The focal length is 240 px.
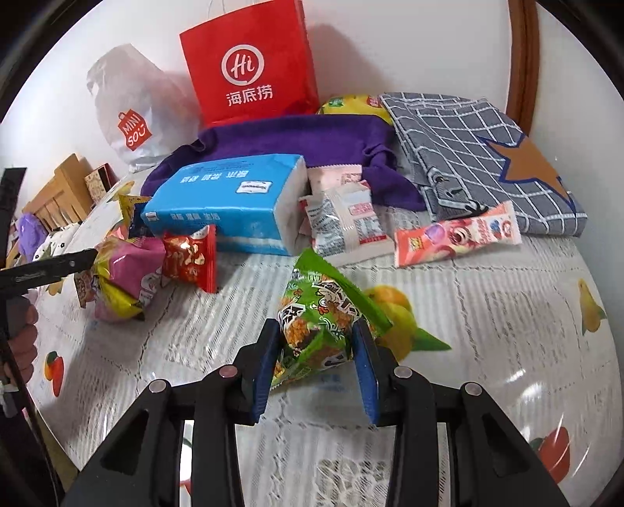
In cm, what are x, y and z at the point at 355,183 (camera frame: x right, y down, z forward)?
(3.5, -7.4, 20.9)

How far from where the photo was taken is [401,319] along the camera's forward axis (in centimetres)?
15.5

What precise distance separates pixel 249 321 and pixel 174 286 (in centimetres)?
8.9

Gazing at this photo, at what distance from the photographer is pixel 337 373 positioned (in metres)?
0.13

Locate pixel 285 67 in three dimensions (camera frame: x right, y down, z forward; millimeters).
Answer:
(-53, -328, 295)

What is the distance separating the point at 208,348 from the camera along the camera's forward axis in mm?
151

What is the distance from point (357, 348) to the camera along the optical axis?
3.91 inches

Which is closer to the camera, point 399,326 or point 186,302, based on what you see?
point 399,326

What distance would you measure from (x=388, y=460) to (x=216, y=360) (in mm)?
127

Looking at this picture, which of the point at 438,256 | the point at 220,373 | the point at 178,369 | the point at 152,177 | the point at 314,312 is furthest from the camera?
the point at 152,177

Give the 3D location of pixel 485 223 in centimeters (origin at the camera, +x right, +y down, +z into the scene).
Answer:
(13.9, -3.4, 16.1)

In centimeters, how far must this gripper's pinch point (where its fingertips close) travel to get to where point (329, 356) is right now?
2.5

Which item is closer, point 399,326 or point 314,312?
point 314,312

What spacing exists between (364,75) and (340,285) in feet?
1.61

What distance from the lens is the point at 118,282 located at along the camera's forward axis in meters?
0.14

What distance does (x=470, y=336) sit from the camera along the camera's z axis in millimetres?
138

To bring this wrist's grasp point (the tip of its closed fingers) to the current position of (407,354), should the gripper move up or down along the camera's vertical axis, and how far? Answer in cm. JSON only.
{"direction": "down", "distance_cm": 2.0}

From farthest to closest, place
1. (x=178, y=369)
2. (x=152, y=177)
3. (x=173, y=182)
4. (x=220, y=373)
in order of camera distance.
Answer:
(x=152, y=177), (x=173, y=182), (x=178, y=369), (x=220, y=373)

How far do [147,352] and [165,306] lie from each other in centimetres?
4.6

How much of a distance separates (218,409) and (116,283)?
15.1 cm

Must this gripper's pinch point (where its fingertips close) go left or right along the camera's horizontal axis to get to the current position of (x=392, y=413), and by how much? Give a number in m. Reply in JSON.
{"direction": "right", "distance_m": 0.022}

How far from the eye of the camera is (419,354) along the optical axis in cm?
13.6

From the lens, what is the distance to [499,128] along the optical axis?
0.27 meters

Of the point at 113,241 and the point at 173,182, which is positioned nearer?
the point at 113,241

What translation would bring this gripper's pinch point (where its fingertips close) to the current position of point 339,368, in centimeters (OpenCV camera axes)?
(1.2, 2.5, 0.5)

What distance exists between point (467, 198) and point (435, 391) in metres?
0.18

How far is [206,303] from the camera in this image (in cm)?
18.0
